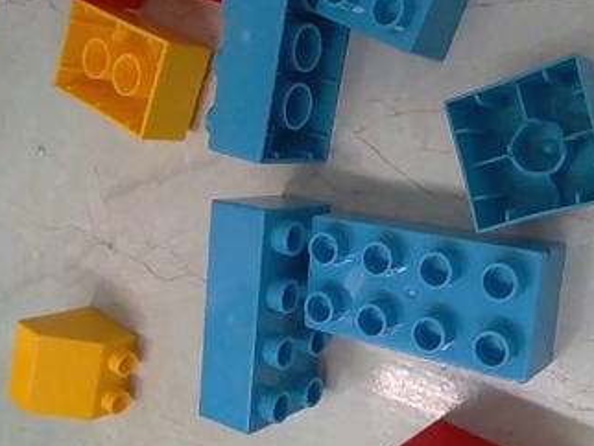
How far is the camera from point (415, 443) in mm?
185

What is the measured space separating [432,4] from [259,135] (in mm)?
54

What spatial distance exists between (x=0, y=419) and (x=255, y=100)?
8.73 inches

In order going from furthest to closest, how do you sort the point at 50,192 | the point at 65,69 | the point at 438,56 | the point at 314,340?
the point at 50,192, the point at 65,69, the point at 314,340, the point at 438,56

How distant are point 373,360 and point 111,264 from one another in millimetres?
115

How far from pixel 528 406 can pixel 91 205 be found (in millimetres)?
177

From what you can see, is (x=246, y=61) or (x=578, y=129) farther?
(x=246, y=61)

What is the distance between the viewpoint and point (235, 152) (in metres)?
0.20

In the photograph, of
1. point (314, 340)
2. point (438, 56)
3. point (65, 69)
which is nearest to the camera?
point (438, 56)

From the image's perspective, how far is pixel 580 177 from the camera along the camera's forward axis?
16.2 cm

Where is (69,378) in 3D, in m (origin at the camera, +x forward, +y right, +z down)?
(0.260, -0.081, 0.056)

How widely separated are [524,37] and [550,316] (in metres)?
0.07

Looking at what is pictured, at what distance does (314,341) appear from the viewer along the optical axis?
0.704ft

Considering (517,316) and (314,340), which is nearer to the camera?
(517,316)

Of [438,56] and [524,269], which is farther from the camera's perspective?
[438,56]

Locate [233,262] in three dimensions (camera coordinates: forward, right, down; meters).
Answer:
(0.199, -0.017, 0.011)

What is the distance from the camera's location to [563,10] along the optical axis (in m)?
0.17

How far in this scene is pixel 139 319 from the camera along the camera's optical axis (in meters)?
0.27

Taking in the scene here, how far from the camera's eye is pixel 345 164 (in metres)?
0.21

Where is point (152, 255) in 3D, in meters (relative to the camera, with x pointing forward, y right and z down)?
(0.263, -0.052, 0.012)

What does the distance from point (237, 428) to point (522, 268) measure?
0.300 feet

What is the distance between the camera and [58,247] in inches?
11.60

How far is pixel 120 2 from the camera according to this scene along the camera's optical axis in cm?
24.9
